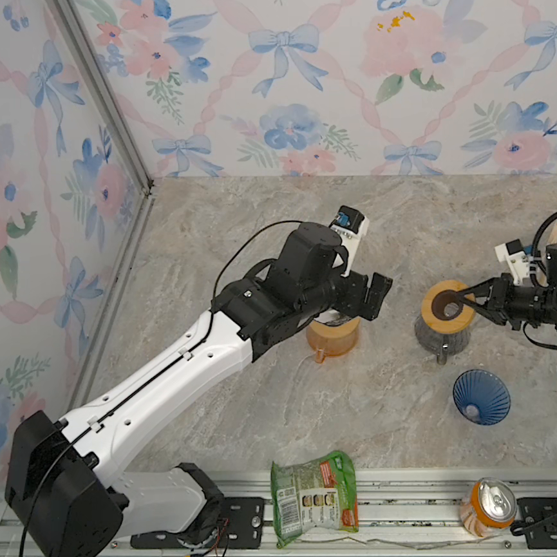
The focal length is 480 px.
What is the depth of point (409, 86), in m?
1.06
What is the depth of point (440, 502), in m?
0.79
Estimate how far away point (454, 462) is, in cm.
81.5
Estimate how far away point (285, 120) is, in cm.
112.8
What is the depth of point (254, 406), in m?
0.87
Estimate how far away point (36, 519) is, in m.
0.42
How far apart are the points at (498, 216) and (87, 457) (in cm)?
98.6
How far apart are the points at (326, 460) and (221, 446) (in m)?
0.18
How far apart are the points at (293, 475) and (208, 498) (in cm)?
17.0
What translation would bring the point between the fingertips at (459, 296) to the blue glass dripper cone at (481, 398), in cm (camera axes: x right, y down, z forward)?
3.6, 17.8, -1.6
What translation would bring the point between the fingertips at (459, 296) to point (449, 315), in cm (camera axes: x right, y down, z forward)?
-2.0, 3.2, -0.7
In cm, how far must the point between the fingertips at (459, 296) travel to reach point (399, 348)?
17.2
